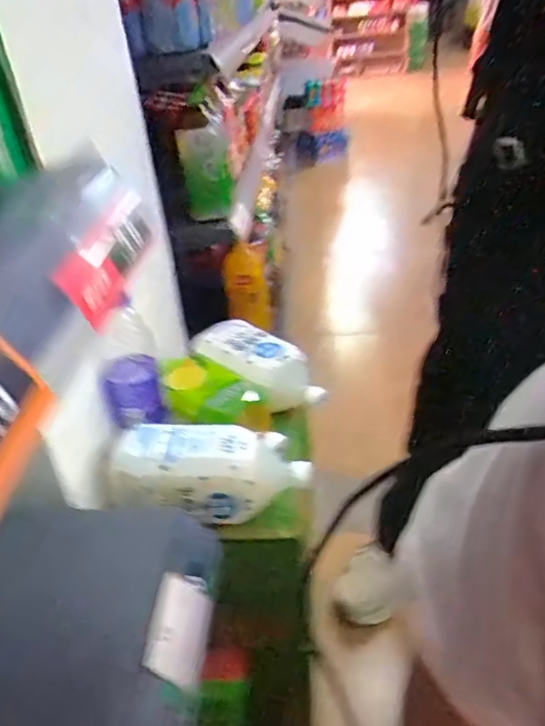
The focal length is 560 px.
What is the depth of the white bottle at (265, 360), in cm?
77.1
